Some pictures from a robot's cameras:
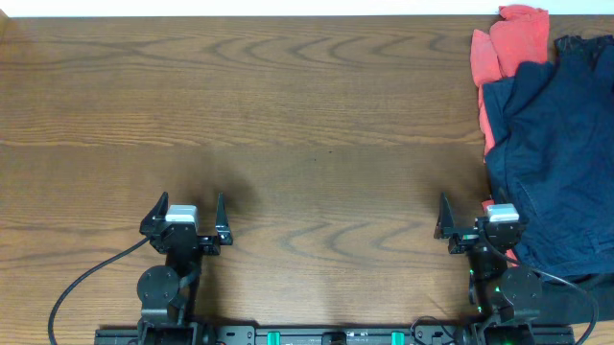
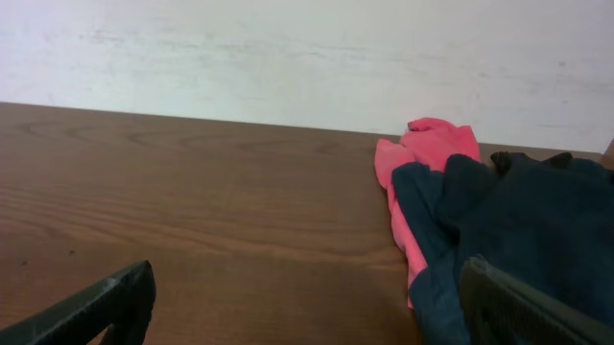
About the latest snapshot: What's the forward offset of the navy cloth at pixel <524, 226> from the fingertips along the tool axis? About 0.194 m, forward only.
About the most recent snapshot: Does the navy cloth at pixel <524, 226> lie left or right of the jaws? Pretty sure it's right.
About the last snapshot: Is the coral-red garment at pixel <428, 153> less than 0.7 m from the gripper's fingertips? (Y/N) Y
